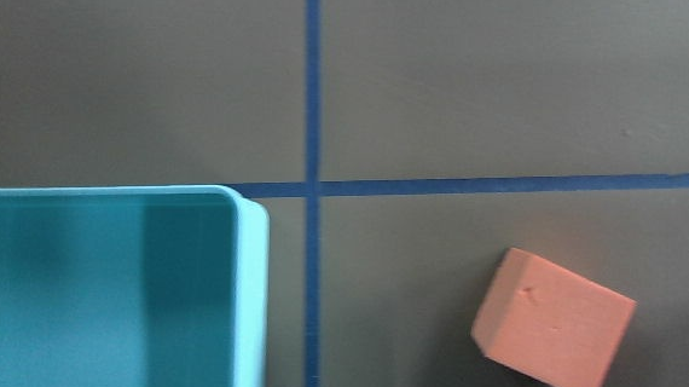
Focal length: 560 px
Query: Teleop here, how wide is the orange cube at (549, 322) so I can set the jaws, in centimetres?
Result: 7.9cm
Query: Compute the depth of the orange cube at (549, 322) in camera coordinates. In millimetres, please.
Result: 308mm
